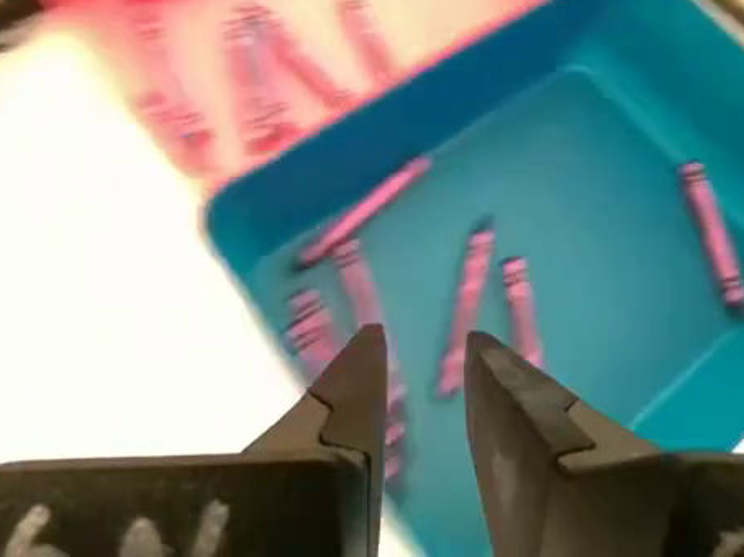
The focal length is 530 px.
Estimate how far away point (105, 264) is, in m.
0.248
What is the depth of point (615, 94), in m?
0.295
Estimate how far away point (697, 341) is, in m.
0.252
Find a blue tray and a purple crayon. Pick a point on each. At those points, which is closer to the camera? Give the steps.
Blue tray: pixel (610, 90), depth: about 29.5 cm
Purple crayon: pixel (720, 248), depth: about 26.5 cm
Comparison: 26.5 < 29.5
Closer: purple crayon
